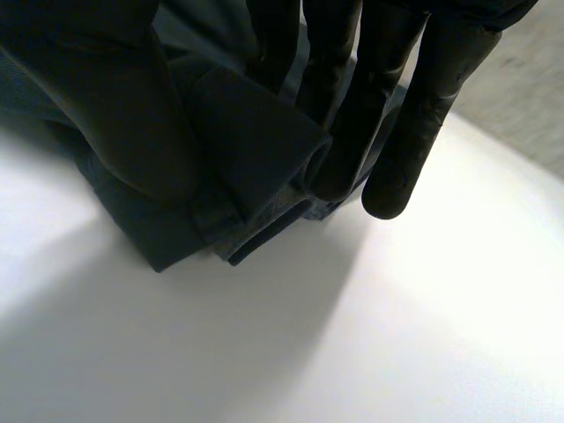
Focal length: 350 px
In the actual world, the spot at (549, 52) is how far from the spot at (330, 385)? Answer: roughly 62.7 centimetres
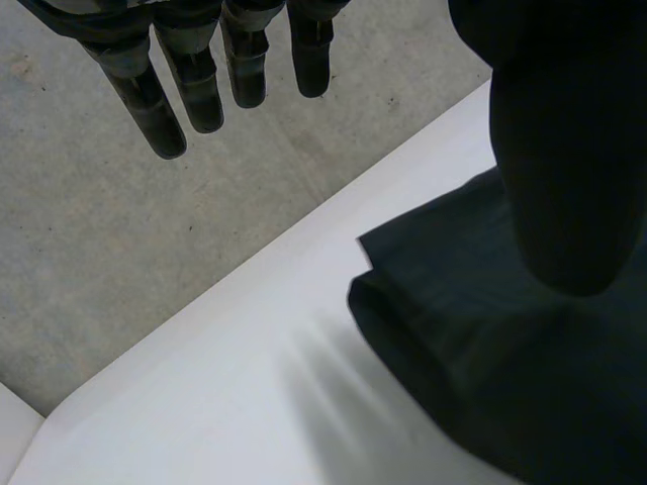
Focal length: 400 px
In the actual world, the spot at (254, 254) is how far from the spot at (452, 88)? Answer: roughly 49.2 centimetres
